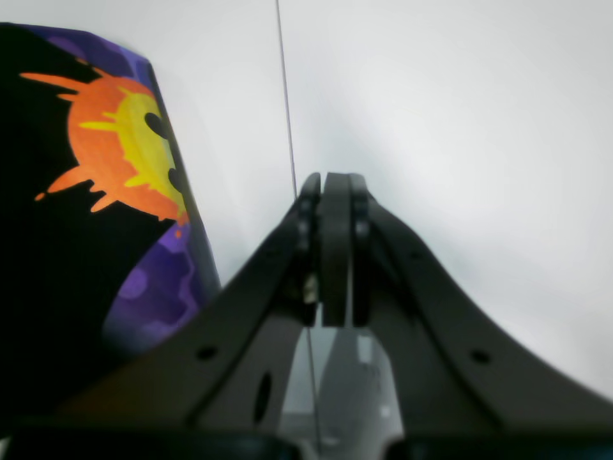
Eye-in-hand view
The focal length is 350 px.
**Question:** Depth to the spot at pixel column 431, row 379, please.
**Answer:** Approximately 6.2 cm.

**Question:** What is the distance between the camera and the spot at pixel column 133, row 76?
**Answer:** Approximately 20.9 cm.

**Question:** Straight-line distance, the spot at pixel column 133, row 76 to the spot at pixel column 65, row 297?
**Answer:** Approximately 12.5 cm.

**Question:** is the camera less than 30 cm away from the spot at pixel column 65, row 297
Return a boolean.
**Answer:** True

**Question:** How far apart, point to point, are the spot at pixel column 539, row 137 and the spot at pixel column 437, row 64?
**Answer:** Approximately 7.0 cm.

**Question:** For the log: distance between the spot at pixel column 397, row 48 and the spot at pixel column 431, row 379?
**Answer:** Approximately 18.9 cm.

